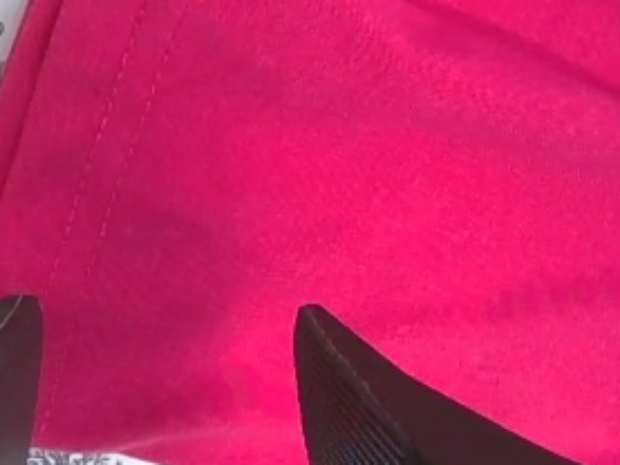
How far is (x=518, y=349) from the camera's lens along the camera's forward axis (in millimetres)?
197

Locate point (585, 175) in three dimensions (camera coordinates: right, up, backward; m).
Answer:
(0.055, 0.012, -0.188)

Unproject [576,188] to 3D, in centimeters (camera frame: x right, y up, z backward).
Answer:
(5.3, 0.9, -18.9)

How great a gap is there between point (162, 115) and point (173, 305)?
0.125 ft

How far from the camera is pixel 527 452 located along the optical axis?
0.089 meters

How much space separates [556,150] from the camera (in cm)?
18.1

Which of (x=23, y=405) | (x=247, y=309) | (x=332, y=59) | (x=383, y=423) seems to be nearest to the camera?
(x=383, y=423)

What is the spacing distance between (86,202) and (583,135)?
96 mm

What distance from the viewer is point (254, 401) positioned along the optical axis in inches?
7.25

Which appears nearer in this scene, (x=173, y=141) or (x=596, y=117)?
(x=173, y=141)

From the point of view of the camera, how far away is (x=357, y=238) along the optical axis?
0.582 ft

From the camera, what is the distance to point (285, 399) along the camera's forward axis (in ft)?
0.615

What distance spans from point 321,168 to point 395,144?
1.5 centimetres

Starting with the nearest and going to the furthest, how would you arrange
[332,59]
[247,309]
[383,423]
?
[383,423], [332,59], [247,309]

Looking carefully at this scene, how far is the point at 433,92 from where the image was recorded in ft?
0.541

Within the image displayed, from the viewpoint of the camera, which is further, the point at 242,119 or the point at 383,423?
the point at 242,119

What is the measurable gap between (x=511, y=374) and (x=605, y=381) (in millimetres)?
24

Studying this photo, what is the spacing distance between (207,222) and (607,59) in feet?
0.285

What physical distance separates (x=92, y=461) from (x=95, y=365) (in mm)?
30

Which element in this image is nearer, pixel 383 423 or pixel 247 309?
pixel 383 423

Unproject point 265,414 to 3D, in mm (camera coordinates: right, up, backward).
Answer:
(-10, -38, -186)

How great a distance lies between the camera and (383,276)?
0.598ft

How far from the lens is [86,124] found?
15.1 centimetres
